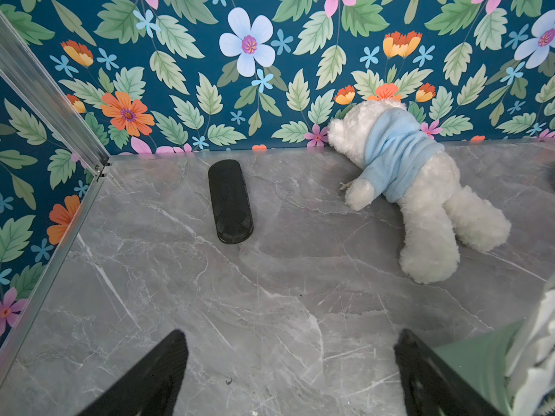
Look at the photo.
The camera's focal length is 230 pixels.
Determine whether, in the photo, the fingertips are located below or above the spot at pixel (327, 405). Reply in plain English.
The fingertips appear above the spot at pixel (327, 405) in the photo.
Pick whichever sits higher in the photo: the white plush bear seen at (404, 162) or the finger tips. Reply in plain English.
In the photo, the white plush bear seen at (404, 162) appears higher than the finger tips.
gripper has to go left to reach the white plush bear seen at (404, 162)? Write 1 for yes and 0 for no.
0
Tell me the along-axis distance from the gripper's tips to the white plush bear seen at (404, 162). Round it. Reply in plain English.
The along-axis distance from the fingertips to the white plush bear seen at (404, 162) works out to 0.27 m.
